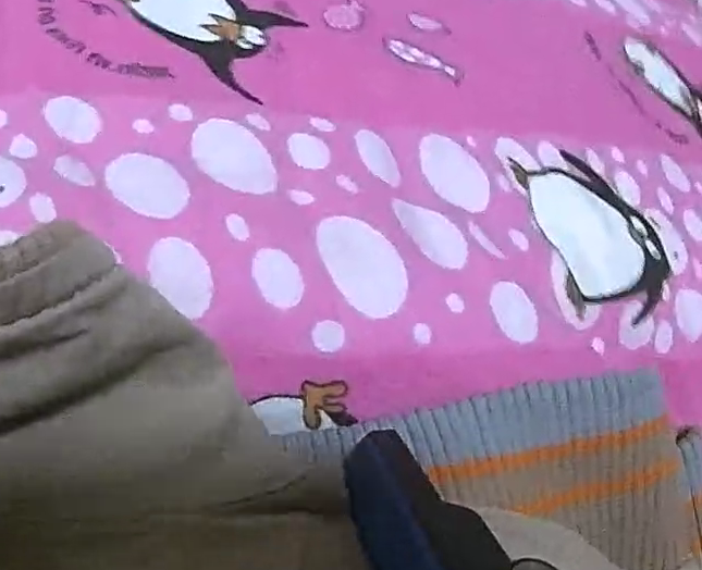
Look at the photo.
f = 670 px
Give me the direct distance from the point at (647, 99) to the point at (361, 513). (Unit: mm) Tell me briefly. -> Around 205mm.
From where this photo was taken, how far away is the point at (420, 66) in mm? Tell me briefly. -> 199mm or so.
How distant is the point at (531, 371) from the point at (4, 182) in mm? Tell me briefly. -> 128mm or so.
Please tell me the depth of the point at (531, 371) as seen from the camera. (Unit: mm) Tell me briefly. -> Maybe 156mm.
Is the point at (647, 99) located more distant from the camera compared to the point at (361, 513)? (Y/N) -> Y
Depth order question: does the point at (4, 182) come after the point at (537, 373) going away from the camera? (Y/N) -> N
From where this photo was taken, how far away is the point at (327, 447) in mm? Tell me briefly. -> 127mm.
